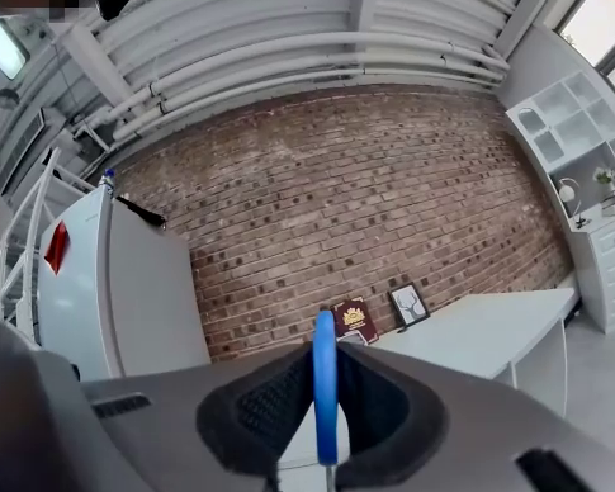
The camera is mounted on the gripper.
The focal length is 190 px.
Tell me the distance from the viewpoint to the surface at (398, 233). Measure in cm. 100.7 centimeters.
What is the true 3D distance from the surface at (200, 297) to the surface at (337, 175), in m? 1.057 meters.
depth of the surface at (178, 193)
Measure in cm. 116.0 centimeters.
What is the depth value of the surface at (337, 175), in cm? 112.2 centimeters.
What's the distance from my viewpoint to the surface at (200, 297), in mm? 971 millimeters.
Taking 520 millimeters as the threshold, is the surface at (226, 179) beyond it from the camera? Yes.
